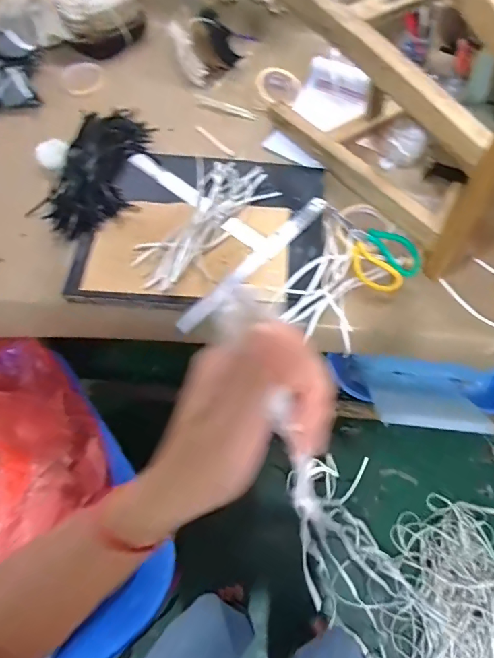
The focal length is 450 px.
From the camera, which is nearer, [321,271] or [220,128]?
[321,271]

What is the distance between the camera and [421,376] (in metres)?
1.345

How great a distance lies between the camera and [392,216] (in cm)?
75.4

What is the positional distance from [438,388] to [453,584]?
19.76 inches

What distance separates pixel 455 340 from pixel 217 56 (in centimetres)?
72.7

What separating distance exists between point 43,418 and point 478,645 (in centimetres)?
111.1

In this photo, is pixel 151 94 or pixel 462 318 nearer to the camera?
pixel 462 318

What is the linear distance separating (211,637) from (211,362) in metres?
0.675

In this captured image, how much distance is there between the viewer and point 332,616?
1070 millimetres

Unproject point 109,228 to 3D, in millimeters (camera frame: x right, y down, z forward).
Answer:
(-226, -170, 764)

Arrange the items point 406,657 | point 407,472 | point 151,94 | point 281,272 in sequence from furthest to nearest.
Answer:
point 407,472, point 406,657, point 151,94, point 281,272

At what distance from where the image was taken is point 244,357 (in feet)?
0.688

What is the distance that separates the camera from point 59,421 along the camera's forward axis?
36.65 inches

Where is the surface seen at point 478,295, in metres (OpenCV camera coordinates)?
(0.403, -0.059, 0.752)

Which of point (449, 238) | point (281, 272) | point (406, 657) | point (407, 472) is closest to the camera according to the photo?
point (449, 238)

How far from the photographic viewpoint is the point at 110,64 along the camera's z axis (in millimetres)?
937

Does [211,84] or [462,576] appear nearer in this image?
[211,84]

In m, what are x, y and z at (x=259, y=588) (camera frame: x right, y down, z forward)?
(0.037, 0.639, 1.161)

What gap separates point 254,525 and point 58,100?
1075 millimetres

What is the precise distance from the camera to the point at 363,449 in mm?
1276

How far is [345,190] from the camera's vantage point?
0.793 meters

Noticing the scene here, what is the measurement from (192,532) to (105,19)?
117.1cm

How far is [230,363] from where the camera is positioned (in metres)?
0.213
